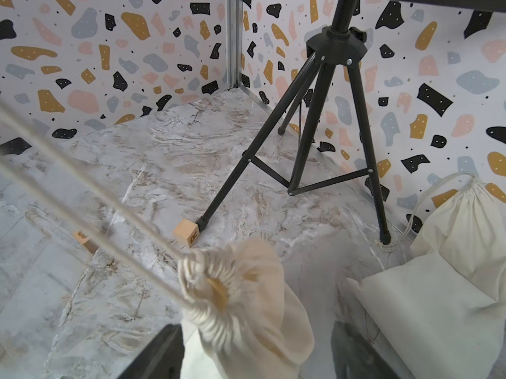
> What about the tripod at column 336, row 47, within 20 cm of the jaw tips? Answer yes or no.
No
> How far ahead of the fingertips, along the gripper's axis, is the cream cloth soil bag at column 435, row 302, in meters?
0.145 m
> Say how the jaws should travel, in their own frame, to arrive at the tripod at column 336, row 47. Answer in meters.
Right 0.082 m, up 0.111 m, forward 0.241 m
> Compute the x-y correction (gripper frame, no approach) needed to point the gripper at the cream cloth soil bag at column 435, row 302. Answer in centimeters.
Right 21.1 cm, down 14.3 cm
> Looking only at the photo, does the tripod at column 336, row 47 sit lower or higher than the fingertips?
Higher
